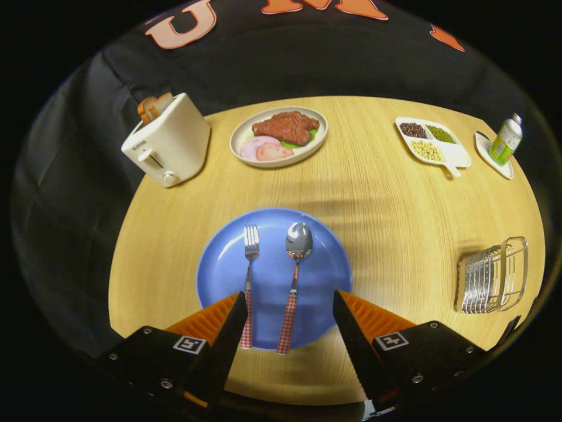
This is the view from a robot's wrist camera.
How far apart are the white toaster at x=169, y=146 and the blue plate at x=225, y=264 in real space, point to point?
Just about 254 millimetres.
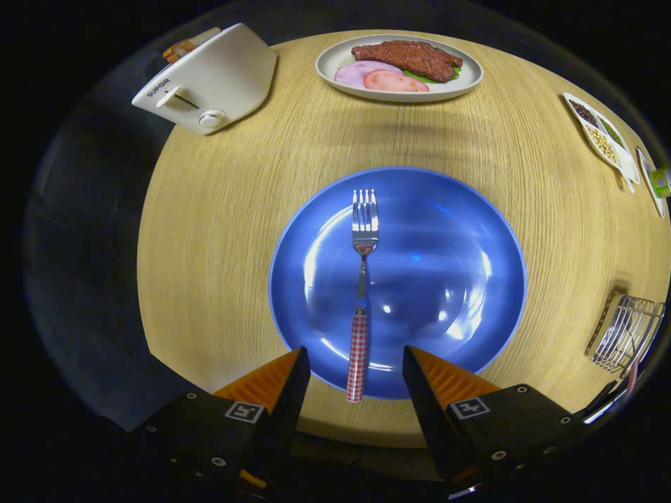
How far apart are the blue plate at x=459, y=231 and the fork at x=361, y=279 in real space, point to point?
Just about 92 millimetres.
